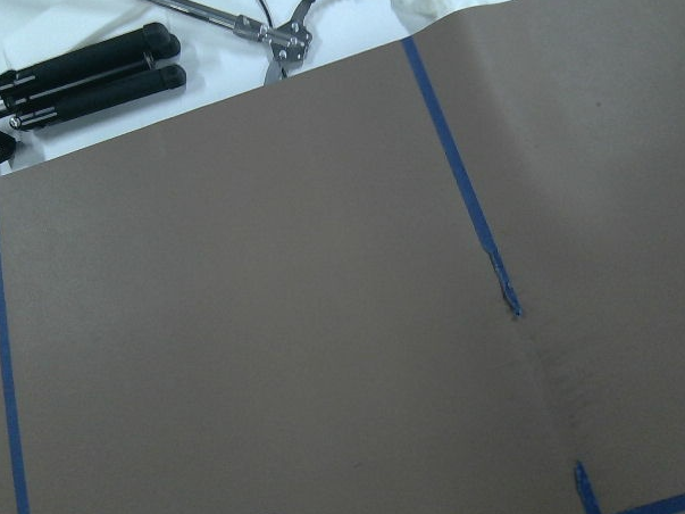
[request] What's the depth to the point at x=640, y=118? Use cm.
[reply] I'd estimate 40.7 centimeters.
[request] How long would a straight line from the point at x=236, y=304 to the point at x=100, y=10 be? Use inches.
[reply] It's about 16.1 inches.
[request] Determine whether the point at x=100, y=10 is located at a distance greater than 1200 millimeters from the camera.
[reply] no
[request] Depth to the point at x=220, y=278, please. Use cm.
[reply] Approximately 42.6 centimeters.
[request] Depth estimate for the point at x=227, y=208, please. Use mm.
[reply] Roughly 440 millimeters.
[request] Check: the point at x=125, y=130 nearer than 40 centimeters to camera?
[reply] no
